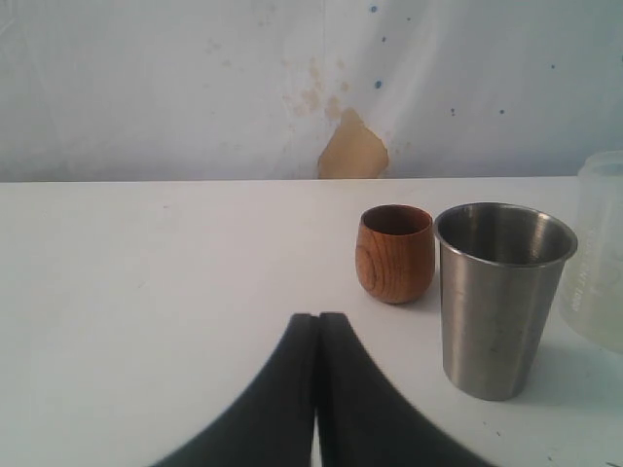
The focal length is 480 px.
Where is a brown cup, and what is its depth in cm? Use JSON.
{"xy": [394, 253], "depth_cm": 40.6}
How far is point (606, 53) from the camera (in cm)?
65.8
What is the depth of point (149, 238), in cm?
57.1
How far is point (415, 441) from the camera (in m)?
0.066
